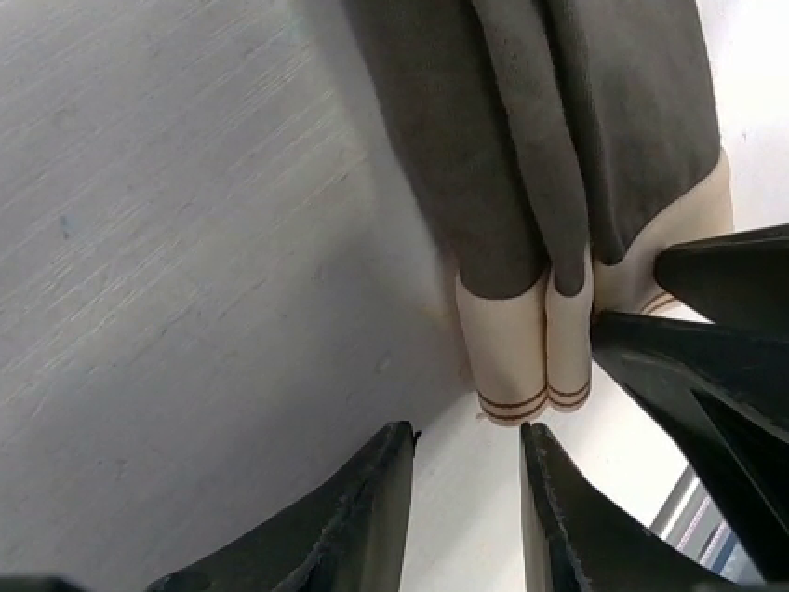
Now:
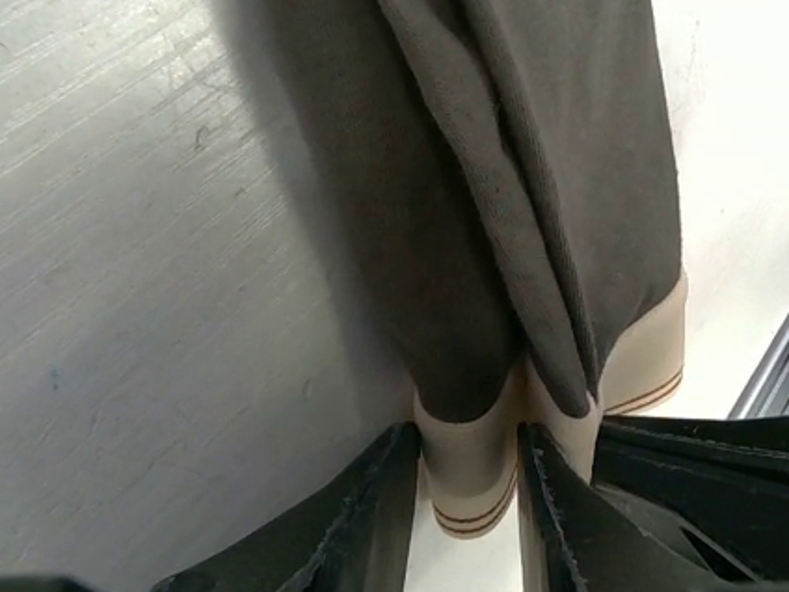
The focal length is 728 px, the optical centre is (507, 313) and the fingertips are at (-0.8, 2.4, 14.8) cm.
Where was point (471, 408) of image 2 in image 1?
[509, 286]
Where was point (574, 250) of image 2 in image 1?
[601, 115]
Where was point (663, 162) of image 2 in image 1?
[696, 37]
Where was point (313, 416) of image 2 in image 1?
[333, 299]
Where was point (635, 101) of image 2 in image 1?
out of view
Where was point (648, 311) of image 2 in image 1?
[693, 186]
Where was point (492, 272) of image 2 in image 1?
[509, 143]
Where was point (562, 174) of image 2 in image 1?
[594, 37]
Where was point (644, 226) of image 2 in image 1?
[682, 96]
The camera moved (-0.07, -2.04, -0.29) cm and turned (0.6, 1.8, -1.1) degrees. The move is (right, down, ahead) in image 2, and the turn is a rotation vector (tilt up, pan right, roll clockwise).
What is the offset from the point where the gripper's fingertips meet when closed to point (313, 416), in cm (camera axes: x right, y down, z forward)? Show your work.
Match in image 1: (333, 299)
Lens distortion: small
With the camera's turn undone = (333, 299) rotated by (-0.6, -1.8, 1.1) degrees = (309, 303)
Parallax in y = 303 - 416 = -113 px
Pixels from centre = 303 - 313 = -10 px
Depth = (focal length * move down - pixels from centre * move ahead) / parallax = (728 * (-2.04) - (-10) * (-0.29)) / (-113) = (-1485.12 - 2.9) / (-113) = -1488.02 / (-113) = 13.2 cm
Right of the camera = (x - centre x) * depth / focal length = (313 - 507) * 13.2 / 728 = -3.5 cm
Down from the camera = (y - centre y) * depth / focal length = (416 - 313) * 13.2 / 728 = 1.9 cm
Offset = (right, down, depth) - fingertips = (-3.5, 1.9, 13.2) - (-0.8, 2.4, 14.8) = (-2.7, -0.5, -1.6) cm
Between the fingers? maybe
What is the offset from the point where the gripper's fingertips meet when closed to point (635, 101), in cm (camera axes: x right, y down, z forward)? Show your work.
Match in image 1: out of view, so can't triangulate
Depth ≈ 15.0 cm
Right of the camera = (x - centre x) * depth / focal length = (635 - 507) * 15.0 / 728 = 2.6 cm
Down from the camera = (y - centre y) * depth / focal length = (101 - 313) * 15.0 / 728 = -4.4 cm
Offset = (right, down, depth) - fingertips = (2.6, -4.4, 15.0) - (-0.8, 2.4, 14.8) = (3.4, -6.8, 0.2) cm
Between the fingers? no
